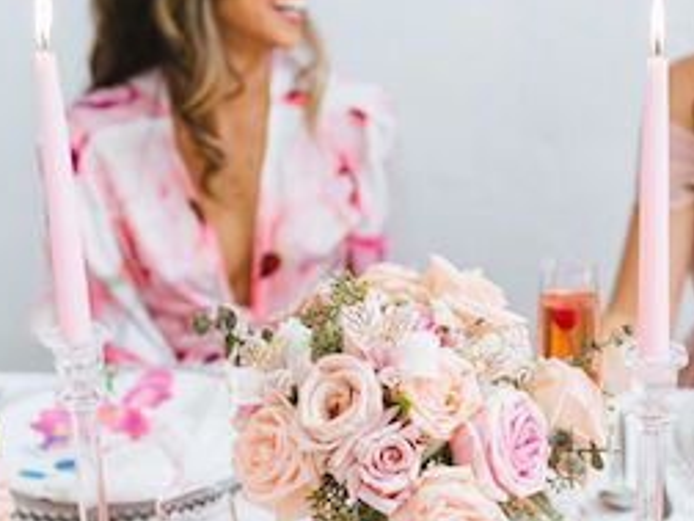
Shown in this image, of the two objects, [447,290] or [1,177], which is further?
[1,177]

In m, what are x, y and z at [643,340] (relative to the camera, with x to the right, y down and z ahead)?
(0.23, 0.06, 1.09)

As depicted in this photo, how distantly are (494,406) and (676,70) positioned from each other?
1.27 m

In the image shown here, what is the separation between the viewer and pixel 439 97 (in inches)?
101

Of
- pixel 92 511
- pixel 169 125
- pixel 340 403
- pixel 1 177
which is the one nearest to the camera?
pixel 340 403

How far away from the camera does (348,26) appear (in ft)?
8.31

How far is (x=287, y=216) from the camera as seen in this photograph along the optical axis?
90.0 inches

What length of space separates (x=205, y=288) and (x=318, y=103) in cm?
36

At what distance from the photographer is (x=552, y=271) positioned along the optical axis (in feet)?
4.76

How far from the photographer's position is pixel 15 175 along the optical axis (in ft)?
8.80

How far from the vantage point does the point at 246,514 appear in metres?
1.43

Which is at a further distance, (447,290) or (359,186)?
(359,186)

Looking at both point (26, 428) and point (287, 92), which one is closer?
point (26, 428)

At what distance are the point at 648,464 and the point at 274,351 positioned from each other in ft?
1.05

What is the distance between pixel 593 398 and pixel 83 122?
1354 millimetres

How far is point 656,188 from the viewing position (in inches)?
41.4

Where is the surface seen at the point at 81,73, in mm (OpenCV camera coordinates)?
(-483, -342, 2619)

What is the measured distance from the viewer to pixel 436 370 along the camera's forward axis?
3.38 ft

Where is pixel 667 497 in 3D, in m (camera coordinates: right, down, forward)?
(0.33, 0.24, 1.42)

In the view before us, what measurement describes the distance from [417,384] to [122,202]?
1309 mm

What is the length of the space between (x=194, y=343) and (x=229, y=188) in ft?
0.86

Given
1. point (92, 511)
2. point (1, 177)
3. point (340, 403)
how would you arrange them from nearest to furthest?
point (340, 403), point (92, 511), point (1, 177)

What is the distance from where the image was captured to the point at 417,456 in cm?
103
